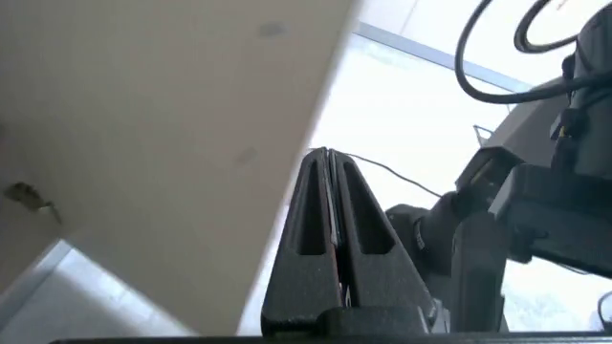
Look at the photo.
* **the point at column 67, row 313 depth value (metres):** 0.610
* **d(the point at column 428, row 261, the point at column 67, row 313) (metres):** 0.695
* **the point at column 64, row 297 depth estimate (metres):** 0.624
* **camera proximity the point at column 36, row 237 vs the point at column 444, row 242:** point at column 444, row 242
* **the point at column 428, row 261 depth from viewpoint (metres):** 0.347
* **lens-to-point at column 26, row 304 distance (metres):** 0.592
